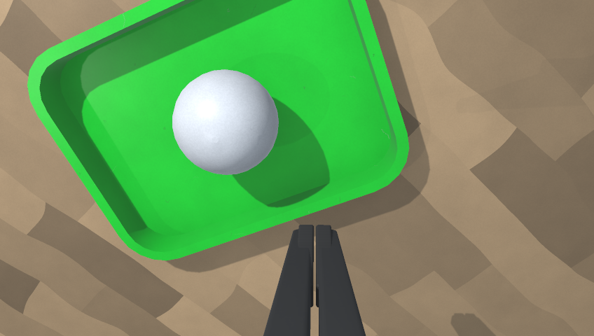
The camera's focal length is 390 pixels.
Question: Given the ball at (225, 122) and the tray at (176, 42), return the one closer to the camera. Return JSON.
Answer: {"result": "ball"}

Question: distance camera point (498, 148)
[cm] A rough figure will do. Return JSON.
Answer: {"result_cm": 25}

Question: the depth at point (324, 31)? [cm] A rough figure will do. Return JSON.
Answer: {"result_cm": 22}

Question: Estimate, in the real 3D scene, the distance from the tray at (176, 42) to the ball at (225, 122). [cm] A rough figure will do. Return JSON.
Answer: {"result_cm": 7}

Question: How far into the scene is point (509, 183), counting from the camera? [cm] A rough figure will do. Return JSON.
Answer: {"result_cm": 26}

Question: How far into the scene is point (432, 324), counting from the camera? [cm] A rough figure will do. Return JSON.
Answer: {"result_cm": 31}

